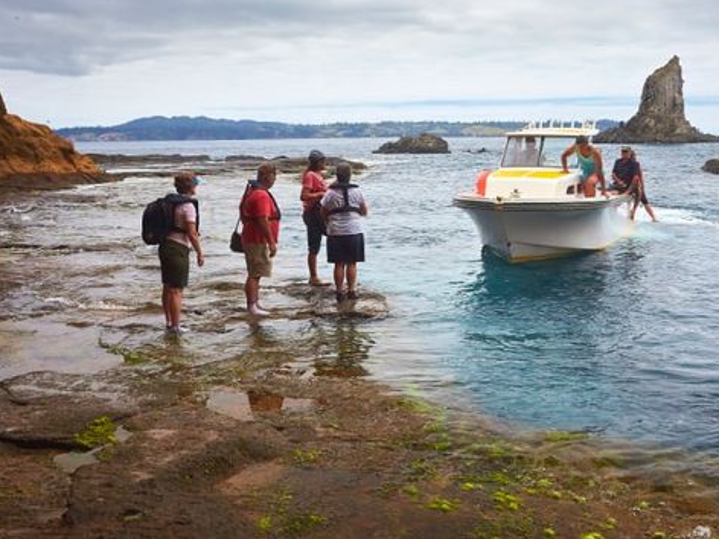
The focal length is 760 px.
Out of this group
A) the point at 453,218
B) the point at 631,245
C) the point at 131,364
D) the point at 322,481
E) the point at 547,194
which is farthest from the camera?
the point at 453,218

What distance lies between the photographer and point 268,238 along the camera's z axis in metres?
11.6

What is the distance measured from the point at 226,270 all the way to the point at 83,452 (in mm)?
10723

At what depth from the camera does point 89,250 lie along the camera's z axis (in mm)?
19960

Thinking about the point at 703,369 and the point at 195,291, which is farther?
the point at 195,291

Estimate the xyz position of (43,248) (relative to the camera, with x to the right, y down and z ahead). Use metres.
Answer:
(-7.84, -0.53, 19.98)

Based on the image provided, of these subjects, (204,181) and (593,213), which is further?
(204,181)

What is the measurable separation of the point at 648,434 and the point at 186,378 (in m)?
5.09

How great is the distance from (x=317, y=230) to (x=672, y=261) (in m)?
9.89

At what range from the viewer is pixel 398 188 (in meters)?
49.3

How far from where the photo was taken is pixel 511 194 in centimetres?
1728

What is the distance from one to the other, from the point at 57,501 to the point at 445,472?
2916mm

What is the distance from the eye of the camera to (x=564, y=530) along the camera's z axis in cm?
529

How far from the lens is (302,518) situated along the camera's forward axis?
5.35m

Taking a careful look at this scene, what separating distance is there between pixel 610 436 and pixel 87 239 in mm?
18088

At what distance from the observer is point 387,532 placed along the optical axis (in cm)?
518

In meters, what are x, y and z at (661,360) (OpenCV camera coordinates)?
(4.24, 1.27, 10.38)

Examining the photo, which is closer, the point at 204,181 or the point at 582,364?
the point at 582,364

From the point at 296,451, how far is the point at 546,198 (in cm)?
1186

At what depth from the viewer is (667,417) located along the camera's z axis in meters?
8.05

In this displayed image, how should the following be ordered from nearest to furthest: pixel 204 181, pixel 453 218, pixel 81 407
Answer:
pixel 81 407, pixel 453 218, pixel 204 181

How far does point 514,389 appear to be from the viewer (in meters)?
9.14

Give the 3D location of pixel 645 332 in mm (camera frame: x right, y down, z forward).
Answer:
(4612, 1025, 11971)
